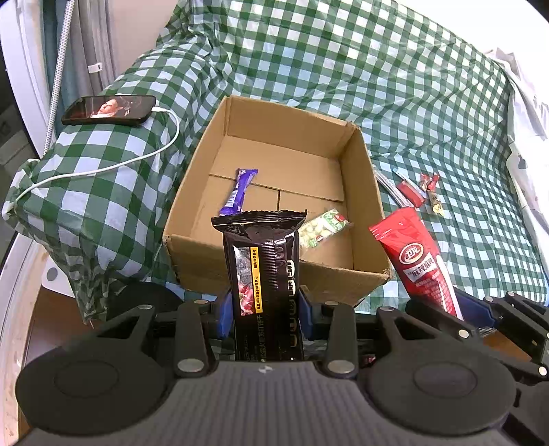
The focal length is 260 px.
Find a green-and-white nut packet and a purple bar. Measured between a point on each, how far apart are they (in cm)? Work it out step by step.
Green-and-white nut packet: at (323, 230), depth ≈ 40.0 cm
Purple bar: at (240, 192), depth ≈ 42.7 cm
Gap in the image plane ≈ 14.8 cm
Depth gap = 42.7 - 40.0 = 2.7 cm
Straight-line distance = sqrt(gap in the image plane^2 + depth gap^2) = sqrt(14.8^2 + 2.7^2) = 15.0 cm
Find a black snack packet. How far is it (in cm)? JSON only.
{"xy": [263, 271], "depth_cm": 13.5}
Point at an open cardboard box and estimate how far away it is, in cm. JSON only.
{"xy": [192, 192], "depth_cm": 36.2}
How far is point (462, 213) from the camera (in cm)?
58.0
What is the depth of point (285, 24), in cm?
55.3
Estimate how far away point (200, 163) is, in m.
0.381
